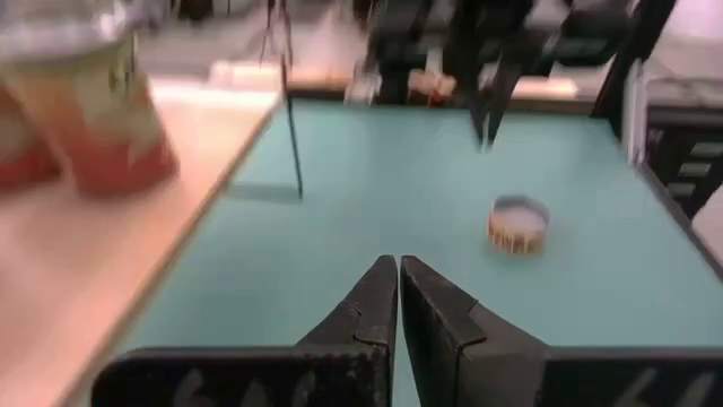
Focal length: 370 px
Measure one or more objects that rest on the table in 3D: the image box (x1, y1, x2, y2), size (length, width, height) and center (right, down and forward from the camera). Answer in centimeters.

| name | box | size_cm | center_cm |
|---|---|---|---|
| roll of tape | [488, 196, 550, 254] | [6.8, 6.1, 3.0] | [17.3, 2.6, 40.6] |

